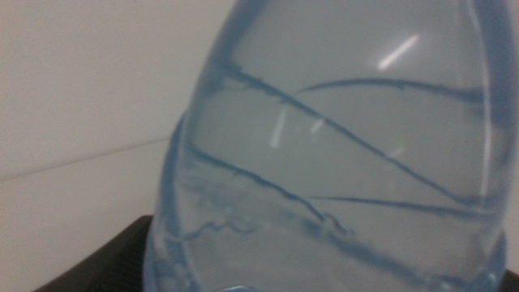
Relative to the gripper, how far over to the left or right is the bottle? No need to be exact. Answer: I'd say 5 centimeters right.
